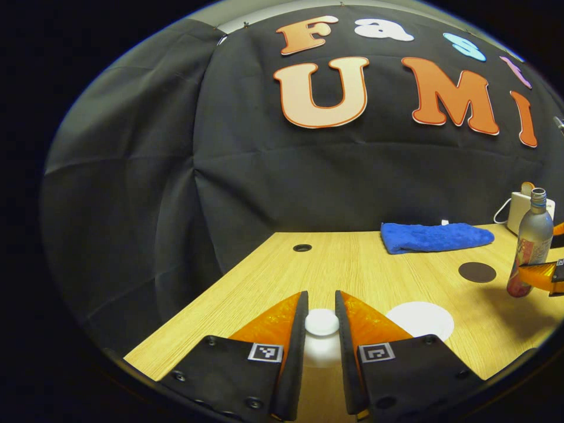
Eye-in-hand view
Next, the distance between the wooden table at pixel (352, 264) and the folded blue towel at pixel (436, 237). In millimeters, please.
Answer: about 256 mm
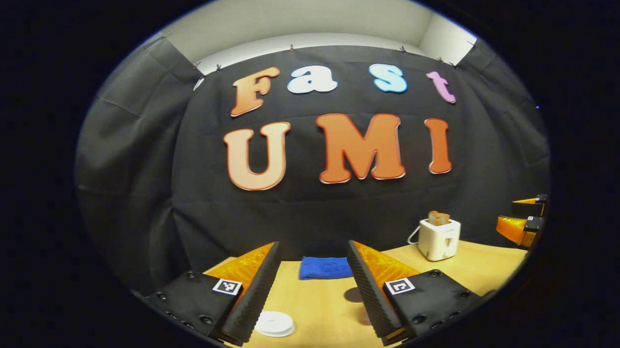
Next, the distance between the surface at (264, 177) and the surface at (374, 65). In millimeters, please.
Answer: about 892 mm
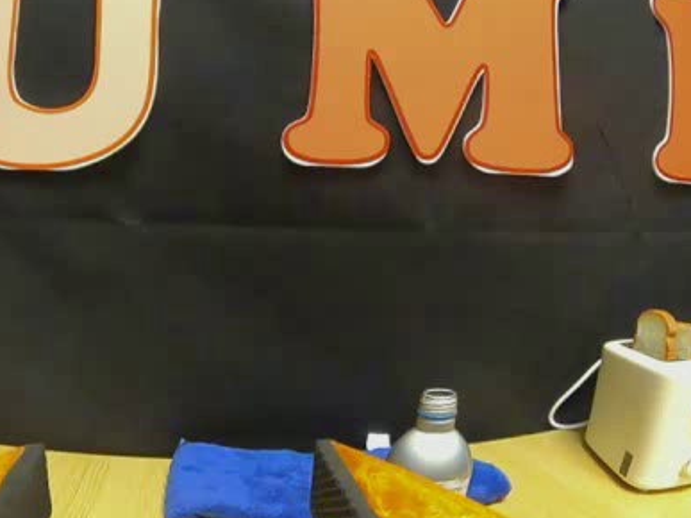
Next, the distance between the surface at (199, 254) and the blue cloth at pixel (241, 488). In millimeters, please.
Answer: about 283 mm
